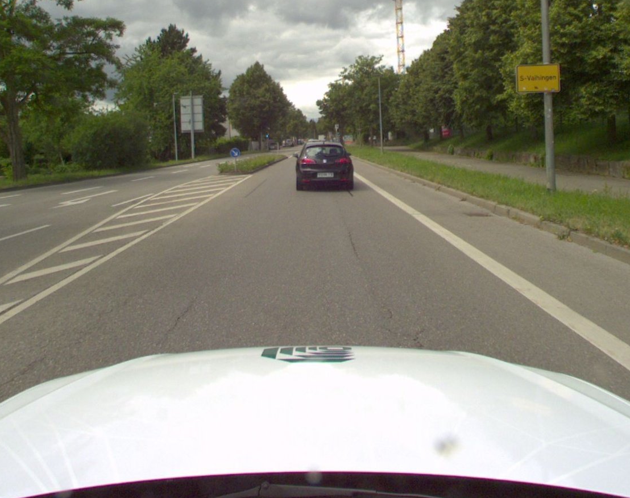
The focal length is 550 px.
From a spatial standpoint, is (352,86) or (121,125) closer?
(121,125)

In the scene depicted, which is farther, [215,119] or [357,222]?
[215,119]

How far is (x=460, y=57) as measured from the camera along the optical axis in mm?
33483

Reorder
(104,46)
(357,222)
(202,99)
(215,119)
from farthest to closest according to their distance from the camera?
(215,119) → (202,99) → (104,46) → (357,222)

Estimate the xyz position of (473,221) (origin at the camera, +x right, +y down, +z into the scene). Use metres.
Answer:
(2.71, -0.50, 9.68)

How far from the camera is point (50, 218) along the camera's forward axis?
447 inches

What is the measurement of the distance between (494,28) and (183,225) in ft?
88.3

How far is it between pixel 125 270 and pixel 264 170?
799 inches

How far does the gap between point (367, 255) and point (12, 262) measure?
448 cm

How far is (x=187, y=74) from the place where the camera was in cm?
5475

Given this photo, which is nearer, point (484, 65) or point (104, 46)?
point (104, 46)

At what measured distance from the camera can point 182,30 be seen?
62073 mm

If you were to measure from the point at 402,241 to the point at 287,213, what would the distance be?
3.67 m

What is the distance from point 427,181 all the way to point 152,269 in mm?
12403

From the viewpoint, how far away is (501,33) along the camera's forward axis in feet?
99.6

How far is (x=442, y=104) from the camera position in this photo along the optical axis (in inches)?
1602

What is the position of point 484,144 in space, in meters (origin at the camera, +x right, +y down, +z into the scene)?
(12.91, -8.03, 41.99)

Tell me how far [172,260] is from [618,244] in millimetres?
5514

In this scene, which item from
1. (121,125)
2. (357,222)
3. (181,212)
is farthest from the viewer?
(121,125)

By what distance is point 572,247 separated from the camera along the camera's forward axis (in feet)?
24.3

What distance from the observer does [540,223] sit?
902cm

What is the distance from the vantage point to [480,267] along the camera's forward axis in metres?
6.44

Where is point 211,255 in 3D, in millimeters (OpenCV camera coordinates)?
(-1370, 56, 7333)
